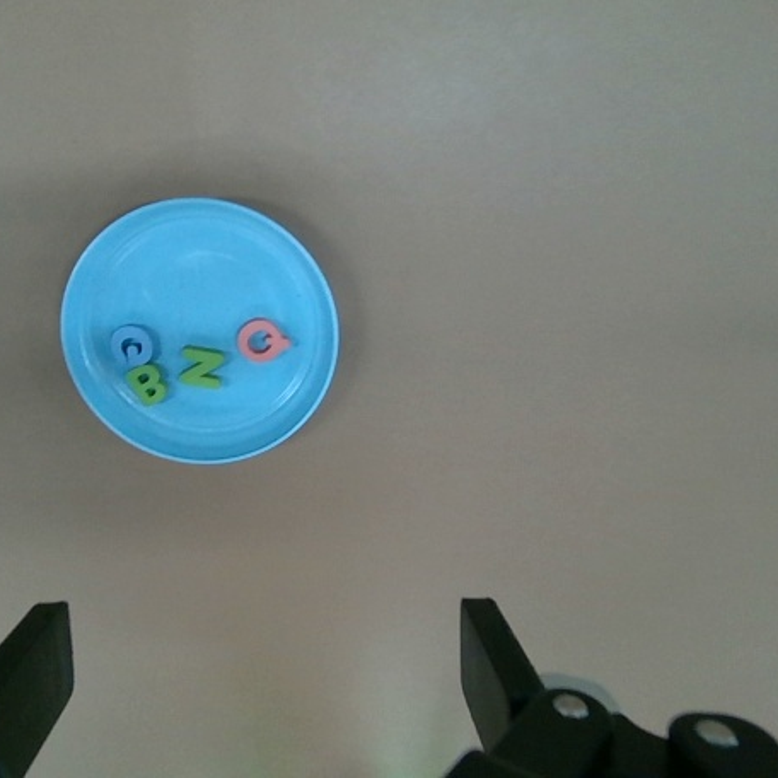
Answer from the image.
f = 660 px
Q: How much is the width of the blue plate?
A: 8 inches
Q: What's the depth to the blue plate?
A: 19 inches
